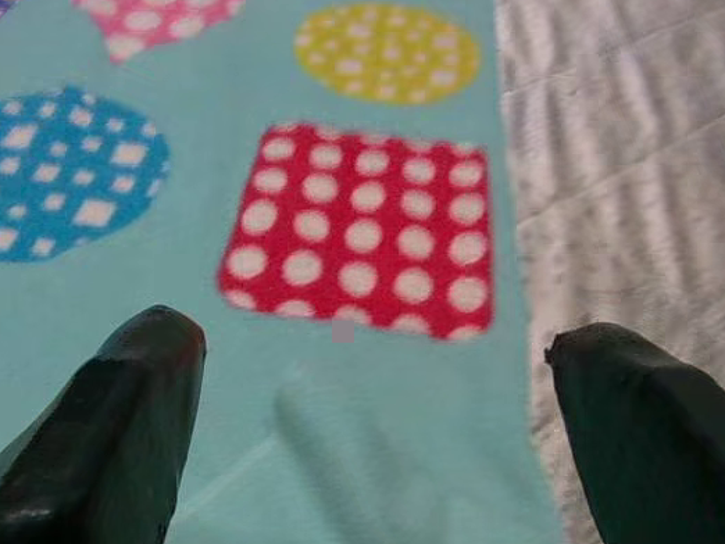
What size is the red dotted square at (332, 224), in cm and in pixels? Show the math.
Actual size ≈ 13.4 cm
Endpoints: (240, 211), (490, 247)
Apparent size = √((490 − 240)² + (247 − 211)²) = 253 px
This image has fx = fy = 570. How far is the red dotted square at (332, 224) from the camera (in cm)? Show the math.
Depth = focal length × actual size / apparent size = 570 × 13.4 / 253 = 30.2 cm
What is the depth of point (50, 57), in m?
0.361
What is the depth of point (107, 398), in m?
0.068
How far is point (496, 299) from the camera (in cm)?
28.2
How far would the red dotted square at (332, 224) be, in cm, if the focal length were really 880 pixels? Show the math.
Depth = focal length × actual size / apparent size = 880 × 13.4 / 253 = 46.6 cm
